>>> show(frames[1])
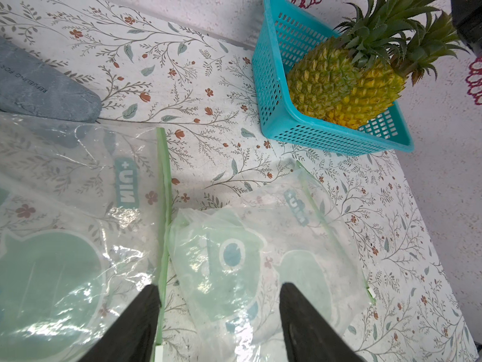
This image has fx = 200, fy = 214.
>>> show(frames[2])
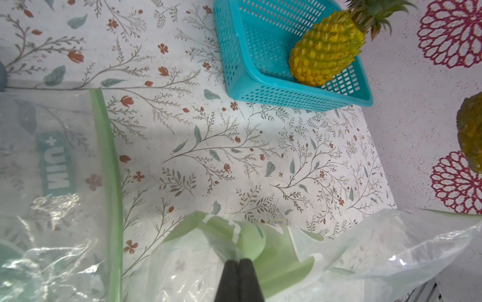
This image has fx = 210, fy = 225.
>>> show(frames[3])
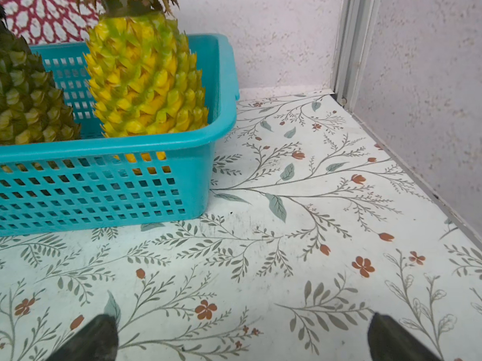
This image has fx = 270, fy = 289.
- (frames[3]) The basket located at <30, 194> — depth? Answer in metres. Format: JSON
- {"result_m": 0.211}
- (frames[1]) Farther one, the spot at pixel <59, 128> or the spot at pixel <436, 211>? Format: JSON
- {"result": "spot at pixel <436, 211>"}
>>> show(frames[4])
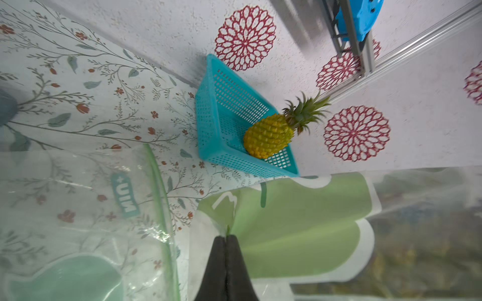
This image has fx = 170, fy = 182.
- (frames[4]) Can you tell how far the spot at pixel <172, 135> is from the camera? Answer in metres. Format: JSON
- {"result_m": 0.353}
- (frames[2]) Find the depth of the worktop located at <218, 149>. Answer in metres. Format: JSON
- {"result_m": 0.320}
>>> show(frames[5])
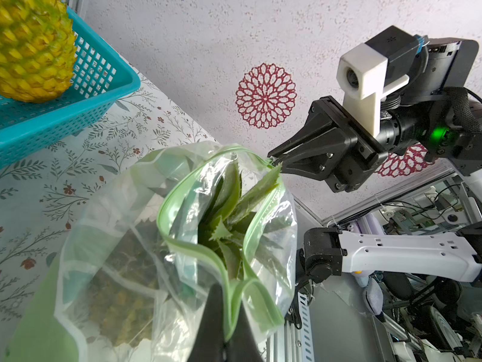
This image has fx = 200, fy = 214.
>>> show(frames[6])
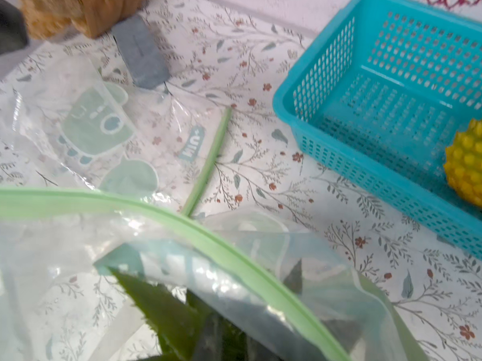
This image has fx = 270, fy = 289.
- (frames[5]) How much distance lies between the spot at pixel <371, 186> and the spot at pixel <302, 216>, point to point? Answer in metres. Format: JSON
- {"result_m": 0.238}
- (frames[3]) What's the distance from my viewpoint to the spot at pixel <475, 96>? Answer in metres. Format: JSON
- {"result_m": 0.272}
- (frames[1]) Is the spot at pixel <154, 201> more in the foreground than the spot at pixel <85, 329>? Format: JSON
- {"result": false}
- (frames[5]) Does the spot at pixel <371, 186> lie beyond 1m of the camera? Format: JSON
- {"result": false}
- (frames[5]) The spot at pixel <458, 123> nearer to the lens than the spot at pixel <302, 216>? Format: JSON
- {"result": true}
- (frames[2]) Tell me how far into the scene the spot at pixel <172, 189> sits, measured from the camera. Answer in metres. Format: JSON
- {"result_m": 0.269}
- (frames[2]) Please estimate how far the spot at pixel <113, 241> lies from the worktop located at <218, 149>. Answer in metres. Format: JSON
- {"result_m": 0.170}
